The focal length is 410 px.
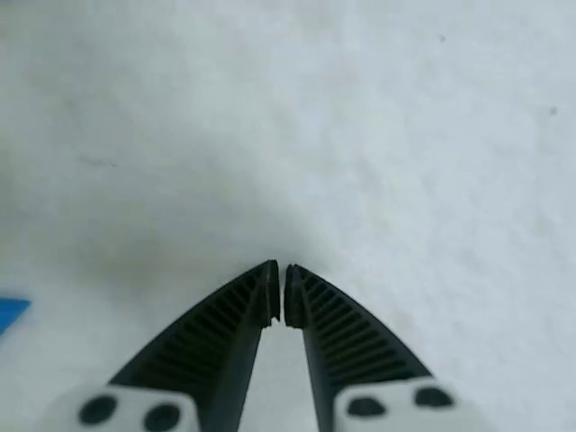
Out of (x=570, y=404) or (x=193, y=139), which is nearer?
(x=193, y=139)

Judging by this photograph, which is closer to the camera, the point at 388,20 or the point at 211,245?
the point at 388,20

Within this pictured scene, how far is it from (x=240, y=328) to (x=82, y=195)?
60 millimetres

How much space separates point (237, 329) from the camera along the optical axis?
0.098 m

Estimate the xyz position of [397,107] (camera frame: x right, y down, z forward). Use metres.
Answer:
(0.029, -0.026, 0.104)

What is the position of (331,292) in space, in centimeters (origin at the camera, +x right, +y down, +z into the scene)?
(1.3, 2.2, 10.9)

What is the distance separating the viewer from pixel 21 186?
117 mm

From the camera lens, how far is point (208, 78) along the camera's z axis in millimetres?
104

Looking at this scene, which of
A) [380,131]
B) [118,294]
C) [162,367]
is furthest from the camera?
[118,294]

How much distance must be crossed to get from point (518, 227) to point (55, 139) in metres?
0.130

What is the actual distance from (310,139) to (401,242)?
40 mm

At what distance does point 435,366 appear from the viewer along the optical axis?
0.442 feet

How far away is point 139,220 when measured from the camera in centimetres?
12.0

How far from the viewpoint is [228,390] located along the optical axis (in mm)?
89

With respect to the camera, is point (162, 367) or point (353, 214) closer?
point (162, 367)

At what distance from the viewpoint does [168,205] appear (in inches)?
4.62

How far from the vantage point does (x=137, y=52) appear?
0.102m

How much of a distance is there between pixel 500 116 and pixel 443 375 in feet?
0.278

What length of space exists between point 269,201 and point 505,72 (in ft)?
0.222

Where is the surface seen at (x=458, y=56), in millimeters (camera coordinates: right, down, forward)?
(42, -37, 99)

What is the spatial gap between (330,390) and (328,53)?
7.6 cm

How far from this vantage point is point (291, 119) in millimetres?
107

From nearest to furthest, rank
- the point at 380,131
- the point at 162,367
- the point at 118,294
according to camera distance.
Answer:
the point at 162,367 → the point at 380,131 → the point at 118,294
